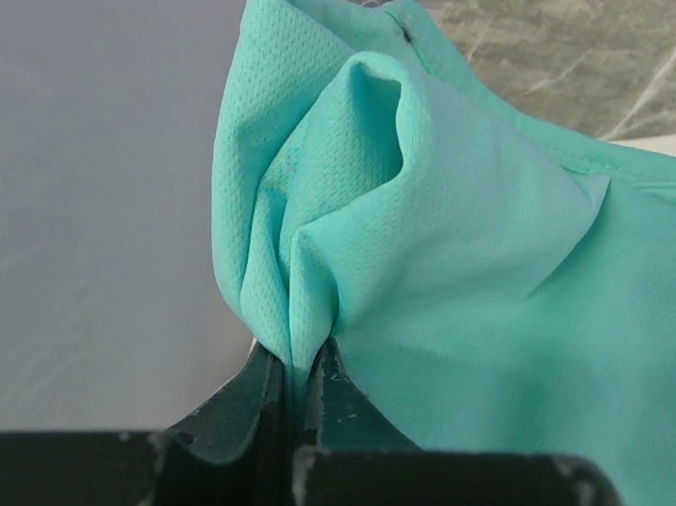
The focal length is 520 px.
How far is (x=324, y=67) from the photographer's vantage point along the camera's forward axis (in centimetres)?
11.8

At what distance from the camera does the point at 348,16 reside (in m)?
0.142

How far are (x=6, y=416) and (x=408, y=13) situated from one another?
206 mm

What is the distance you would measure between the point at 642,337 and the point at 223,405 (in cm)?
15.3

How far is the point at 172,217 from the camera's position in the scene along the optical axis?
0.237 m

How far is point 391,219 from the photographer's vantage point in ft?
0.371

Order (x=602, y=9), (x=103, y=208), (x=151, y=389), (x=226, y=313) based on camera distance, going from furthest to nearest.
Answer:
(x=226, y=313) > (x=151, y=389) > (x=602, y=9) > (x=103, y=208)

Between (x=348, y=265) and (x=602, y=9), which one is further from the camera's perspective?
(x=602, y=9)

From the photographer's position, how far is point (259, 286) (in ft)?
0.380

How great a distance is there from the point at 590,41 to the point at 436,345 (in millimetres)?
158

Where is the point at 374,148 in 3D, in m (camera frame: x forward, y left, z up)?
(0.119, -0.008, 0.023)

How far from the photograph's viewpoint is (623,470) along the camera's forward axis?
0.568 feet

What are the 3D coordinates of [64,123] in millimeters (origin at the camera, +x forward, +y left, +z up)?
(184, 97, 46)

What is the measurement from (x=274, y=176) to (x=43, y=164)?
4.27 inches

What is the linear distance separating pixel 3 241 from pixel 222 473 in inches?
6.84

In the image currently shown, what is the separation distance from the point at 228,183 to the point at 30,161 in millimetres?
103

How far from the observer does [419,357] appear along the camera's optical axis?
16.3cm

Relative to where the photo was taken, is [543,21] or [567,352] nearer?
[567,352]

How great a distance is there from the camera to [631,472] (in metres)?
0.173

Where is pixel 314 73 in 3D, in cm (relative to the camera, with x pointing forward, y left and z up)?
(11.7, 0.5, 3.9)

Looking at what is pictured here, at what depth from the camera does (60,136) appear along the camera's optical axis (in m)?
0.185

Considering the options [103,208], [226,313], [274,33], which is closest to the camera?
[274,33]

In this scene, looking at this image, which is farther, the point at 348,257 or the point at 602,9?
the point at 602,9
